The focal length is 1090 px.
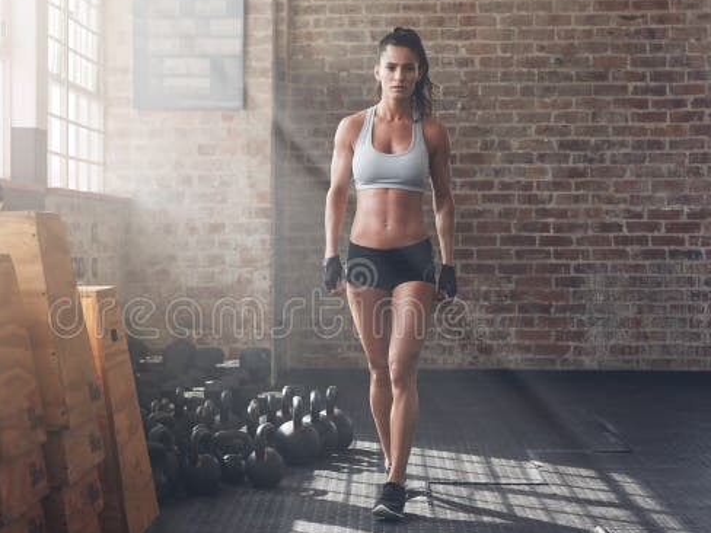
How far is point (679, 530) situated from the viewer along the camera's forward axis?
13.0 feet

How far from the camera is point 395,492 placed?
407 cm

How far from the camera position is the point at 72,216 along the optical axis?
6.14 m

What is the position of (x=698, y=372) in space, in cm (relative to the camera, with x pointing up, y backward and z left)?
(-83, -872, -266)

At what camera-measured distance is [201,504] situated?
13.9ft

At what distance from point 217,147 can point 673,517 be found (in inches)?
173

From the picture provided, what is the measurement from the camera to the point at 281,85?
8697 millimetres

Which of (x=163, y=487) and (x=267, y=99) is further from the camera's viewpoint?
(x=267, y=99)

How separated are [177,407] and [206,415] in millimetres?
154

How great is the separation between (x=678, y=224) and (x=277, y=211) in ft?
10.3

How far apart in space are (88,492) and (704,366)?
6467 millimetres

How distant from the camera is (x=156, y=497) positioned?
4.12 meters

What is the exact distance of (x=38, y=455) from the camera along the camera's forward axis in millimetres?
2938

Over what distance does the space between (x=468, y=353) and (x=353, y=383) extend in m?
1.13

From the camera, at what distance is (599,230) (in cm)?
873

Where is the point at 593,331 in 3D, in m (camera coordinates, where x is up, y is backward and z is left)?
(-0.51, -8.73, -1.86)

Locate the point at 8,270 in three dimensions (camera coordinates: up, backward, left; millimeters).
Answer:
(-9, -2896, 940)

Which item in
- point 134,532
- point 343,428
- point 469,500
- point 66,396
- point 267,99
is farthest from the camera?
point 267,99

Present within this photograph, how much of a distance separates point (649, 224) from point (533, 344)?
1.29 meters

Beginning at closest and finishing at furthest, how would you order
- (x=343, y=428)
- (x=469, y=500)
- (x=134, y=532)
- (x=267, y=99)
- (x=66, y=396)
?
(x=66, y=396) < (x=134, y=532) < (x=469, y=500) < (x=343, y=428) < (x=267, y=99)

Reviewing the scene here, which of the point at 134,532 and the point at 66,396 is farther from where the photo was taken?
the point at 134,532

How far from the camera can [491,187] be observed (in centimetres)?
870
